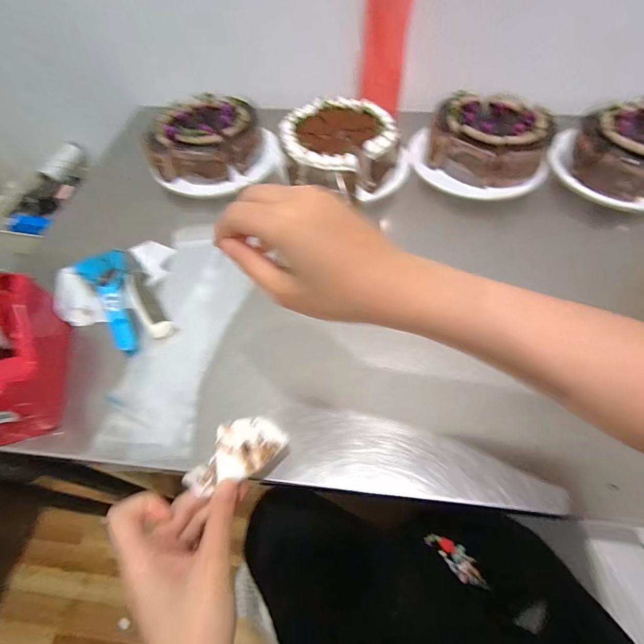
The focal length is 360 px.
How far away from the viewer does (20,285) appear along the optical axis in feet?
1.20

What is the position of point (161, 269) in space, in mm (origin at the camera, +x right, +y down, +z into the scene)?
(-213, -70, 477)

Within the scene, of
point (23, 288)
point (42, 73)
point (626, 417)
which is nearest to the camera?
point (626, 417)

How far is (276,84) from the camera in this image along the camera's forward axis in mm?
1111

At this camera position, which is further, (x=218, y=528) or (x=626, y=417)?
(x=218, y=528)

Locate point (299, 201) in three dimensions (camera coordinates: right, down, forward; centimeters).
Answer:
(-1.2, -6.6, 19.6)

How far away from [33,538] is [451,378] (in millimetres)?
1195

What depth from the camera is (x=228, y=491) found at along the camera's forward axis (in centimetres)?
26.4

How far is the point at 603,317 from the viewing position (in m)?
0.21

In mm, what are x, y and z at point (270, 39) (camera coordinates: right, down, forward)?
(-145, -803, 1017)

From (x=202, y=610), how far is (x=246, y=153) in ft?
1.94

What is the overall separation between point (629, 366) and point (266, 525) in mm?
468

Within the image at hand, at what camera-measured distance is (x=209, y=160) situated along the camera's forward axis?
1.818 ft

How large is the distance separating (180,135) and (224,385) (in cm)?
39.4

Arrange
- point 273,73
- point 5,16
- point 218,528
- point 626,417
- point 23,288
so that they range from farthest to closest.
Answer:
1. point 273,73
2. point 5,16
3. point 23,288
4. point 218,528
5. point 626,417

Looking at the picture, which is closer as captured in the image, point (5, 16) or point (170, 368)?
point (170, 368)

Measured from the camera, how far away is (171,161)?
1.841 ft

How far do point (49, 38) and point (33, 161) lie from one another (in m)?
0.29

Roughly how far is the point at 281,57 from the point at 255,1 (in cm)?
13.7

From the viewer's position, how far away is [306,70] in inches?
42.36

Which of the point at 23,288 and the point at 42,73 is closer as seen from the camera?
the point at 23,288

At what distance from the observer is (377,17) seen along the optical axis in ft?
1.74

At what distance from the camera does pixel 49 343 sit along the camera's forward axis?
38.7cm
